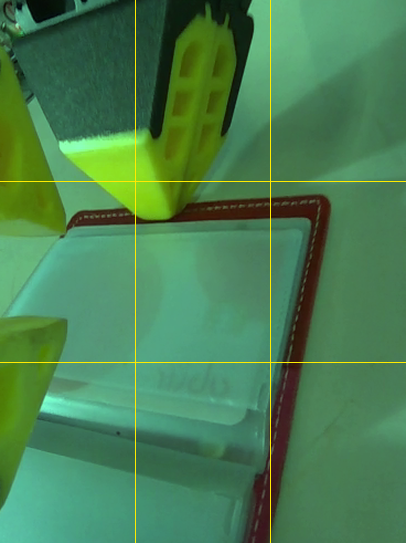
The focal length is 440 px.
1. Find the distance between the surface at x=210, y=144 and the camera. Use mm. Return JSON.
{"result_mm": 153}
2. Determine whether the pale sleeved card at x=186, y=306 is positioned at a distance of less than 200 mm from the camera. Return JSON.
{"result": true}
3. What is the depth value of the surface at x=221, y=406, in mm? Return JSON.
{"result_mm": 97}
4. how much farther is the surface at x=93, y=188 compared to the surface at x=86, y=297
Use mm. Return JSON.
{"result_mm": 62}
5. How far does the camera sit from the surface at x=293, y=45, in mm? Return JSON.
{"result_mm": 224}
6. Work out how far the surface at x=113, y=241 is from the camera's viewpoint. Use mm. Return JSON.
{"result_mm": 151}
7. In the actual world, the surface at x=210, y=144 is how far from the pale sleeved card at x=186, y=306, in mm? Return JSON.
{"result_mm": 64}
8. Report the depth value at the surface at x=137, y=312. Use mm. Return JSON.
{"result_mm": 124}
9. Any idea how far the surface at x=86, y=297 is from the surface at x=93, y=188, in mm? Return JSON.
{"result_mm": 79}
